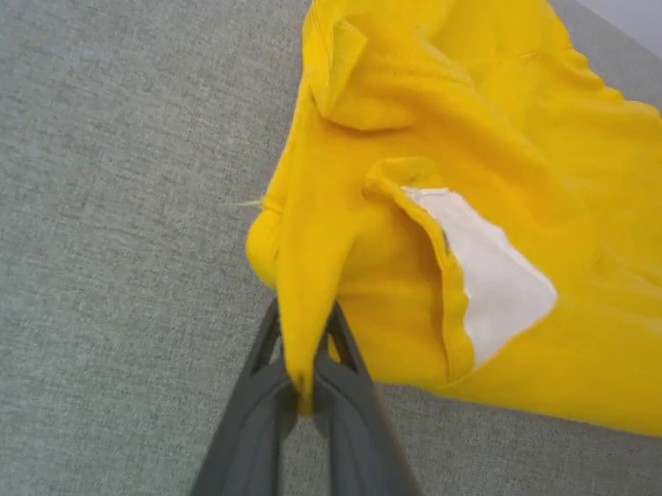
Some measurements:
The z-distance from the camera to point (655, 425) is 8 inches.
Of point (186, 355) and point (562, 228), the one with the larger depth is point (562, 228).
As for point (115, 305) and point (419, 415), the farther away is point (419, 415).
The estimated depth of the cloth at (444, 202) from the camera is 7 inches.
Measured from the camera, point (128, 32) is 7 inches away.
